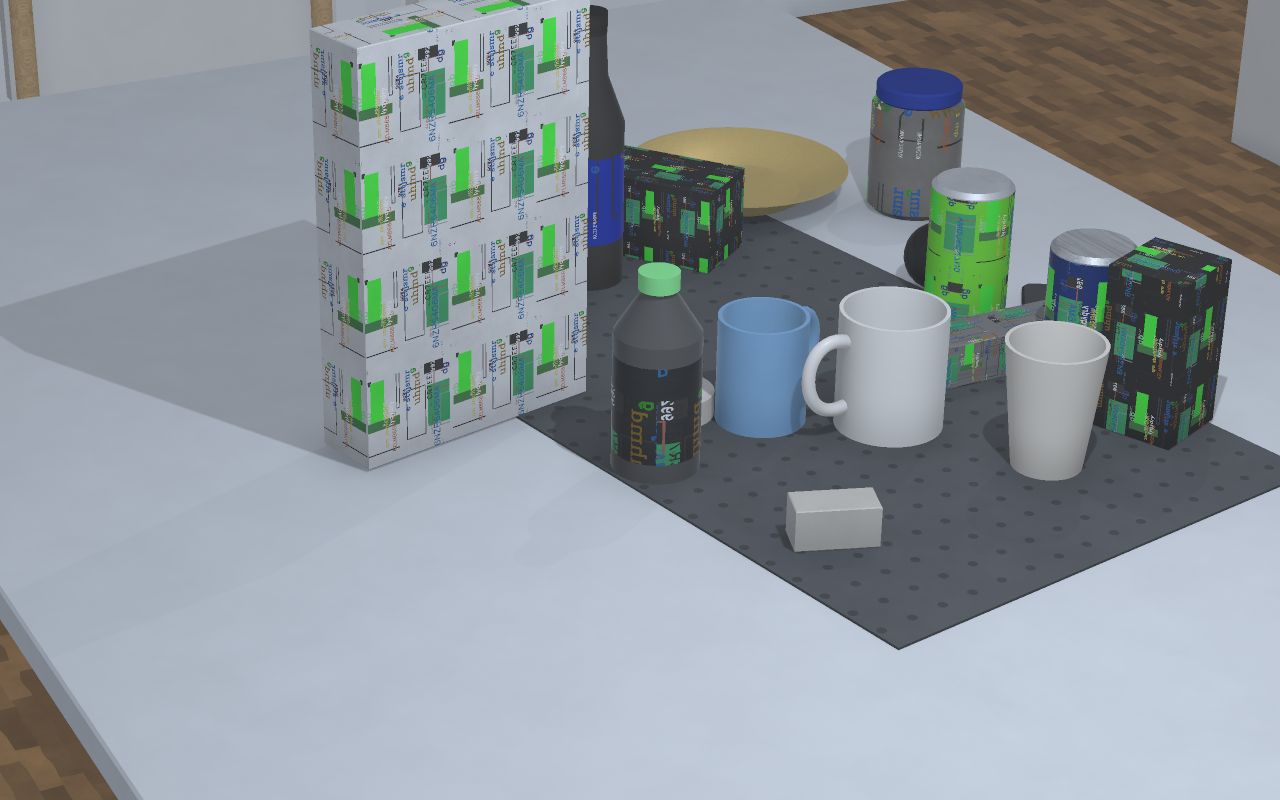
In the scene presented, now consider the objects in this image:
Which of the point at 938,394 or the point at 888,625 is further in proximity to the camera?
the point at 938,394

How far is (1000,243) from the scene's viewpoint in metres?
2.14

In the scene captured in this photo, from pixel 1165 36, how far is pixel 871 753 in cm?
376.3

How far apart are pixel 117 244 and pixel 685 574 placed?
729 millimetres

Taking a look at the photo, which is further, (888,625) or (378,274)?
(378,274)

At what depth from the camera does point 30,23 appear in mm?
3217

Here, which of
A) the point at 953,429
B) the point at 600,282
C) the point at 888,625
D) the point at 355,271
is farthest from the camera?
the point at 600,282

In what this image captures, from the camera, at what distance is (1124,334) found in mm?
1985

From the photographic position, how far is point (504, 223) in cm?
194.9

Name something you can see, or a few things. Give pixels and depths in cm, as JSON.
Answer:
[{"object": "box", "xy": [449, 218], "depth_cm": 191.2}]

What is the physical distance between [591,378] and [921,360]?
0.890ft

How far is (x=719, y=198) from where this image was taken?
89.01 inches

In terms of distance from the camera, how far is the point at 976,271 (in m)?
2.14

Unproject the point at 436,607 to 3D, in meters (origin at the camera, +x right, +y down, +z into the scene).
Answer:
(-0.133, 0.136, 1.776)

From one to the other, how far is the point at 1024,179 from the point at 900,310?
505mm

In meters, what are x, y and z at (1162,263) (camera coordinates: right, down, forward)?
(0.380, -0.099, 1.974)

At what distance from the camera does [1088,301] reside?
2018 millimetres

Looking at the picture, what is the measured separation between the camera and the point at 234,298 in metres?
2.22
